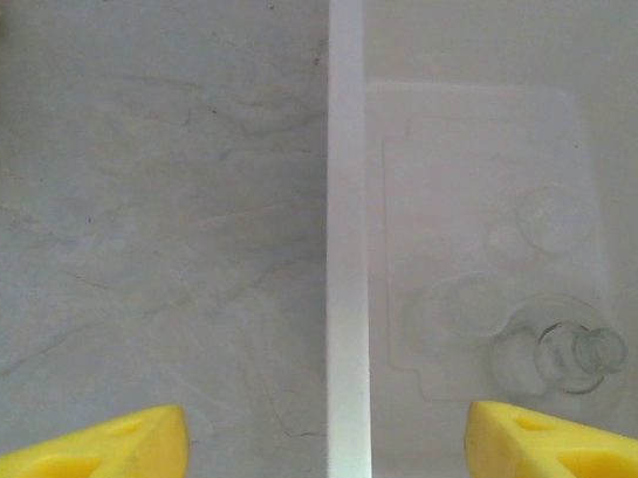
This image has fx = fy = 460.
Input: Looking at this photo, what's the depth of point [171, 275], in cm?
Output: 31.8
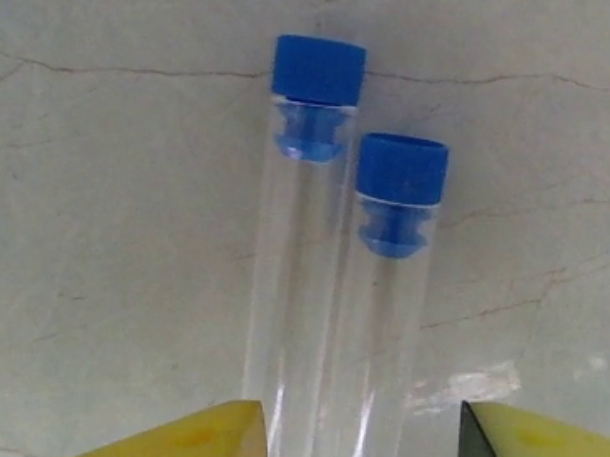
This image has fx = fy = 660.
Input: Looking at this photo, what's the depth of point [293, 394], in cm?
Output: 13.5
